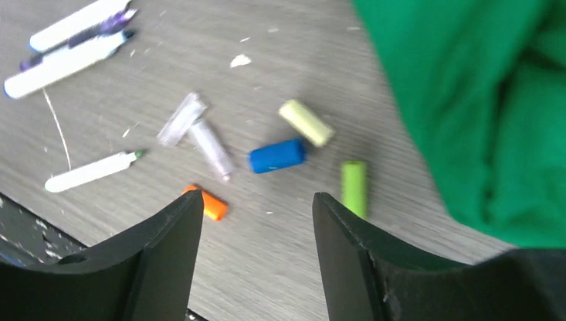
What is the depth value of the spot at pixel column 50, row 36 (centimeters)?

23.3 cm.

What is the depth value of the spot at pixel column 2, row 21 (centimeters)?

25.6 cm.

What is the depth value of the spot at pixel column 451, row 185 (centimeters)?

15.8 cm.

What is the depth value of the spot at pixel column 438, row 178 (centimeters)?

16.4 cm.

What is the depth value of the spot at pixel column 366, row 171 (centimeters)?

19.1 cm.

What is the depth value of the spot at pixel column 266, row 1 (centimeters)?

18.8 cm.

